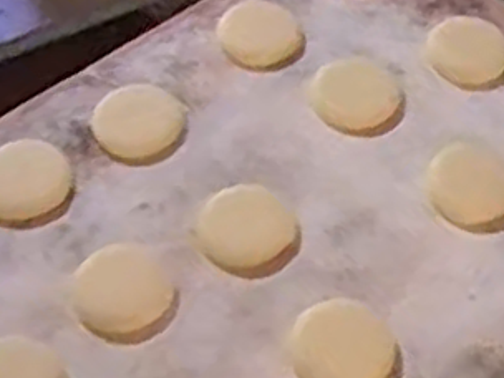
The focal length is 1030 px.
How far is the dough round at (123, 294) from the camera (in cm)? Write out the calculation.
Endpoints: (69, 294), (177, 294)
Actual span: about 6.6 cm
Span in the image = 177 - 69 = 108 px
Depth = focal length * actual span / span in the image = 1030 * 6.6 / 108 = 62.9 cm
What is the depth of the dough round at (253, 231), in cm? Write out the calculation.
Endpoints: (195, 232), (299, 232)
Actual span: about 6.9 cm
Span in the image = 299 - 195 = 104 px
Depth = focal length * actual span / span in the image = 1030 * 6.9 / 104 = 68.3 cm
